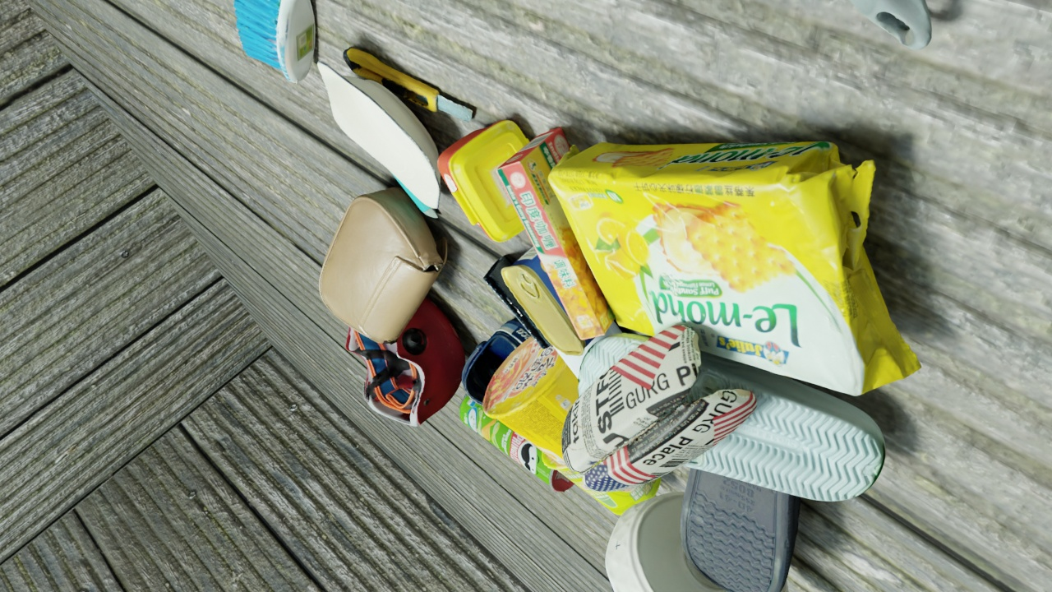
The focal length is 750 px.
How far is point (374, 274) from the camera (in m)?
0.941
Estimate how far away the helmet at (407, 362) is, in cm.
117.1
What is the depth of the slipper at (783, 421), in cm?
60.1
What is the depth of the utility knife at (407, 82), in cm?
74.1
